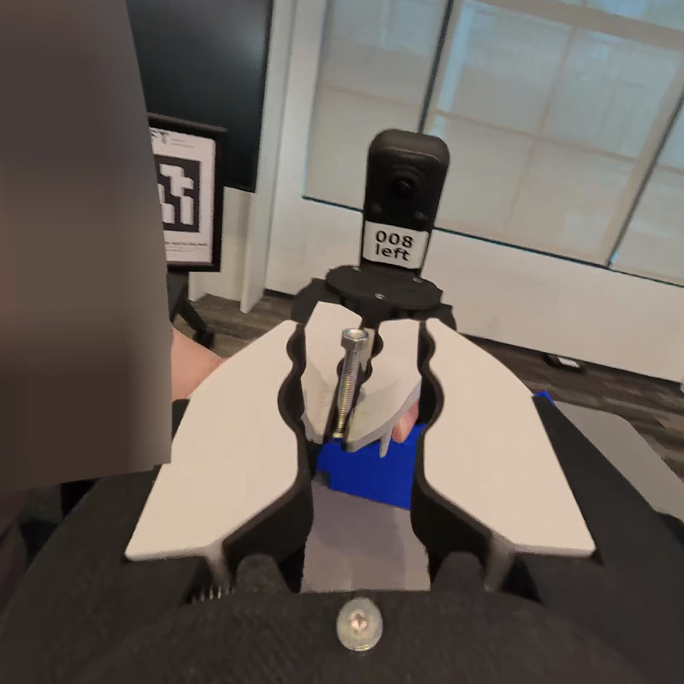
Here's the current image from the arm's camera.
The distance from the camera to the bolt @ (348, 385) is 0.5 feet.
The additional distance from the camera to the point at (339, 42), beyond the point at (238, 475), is 8.1 feet.
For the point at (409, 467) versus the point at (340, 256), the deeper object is the point at (340, 256).
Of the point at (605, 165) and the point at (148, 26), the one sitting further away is the point at (605, 165).
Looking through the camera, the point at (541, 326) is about 9.7 feet away.
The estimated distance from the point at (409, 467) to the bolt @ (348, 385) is 1.0 feet.
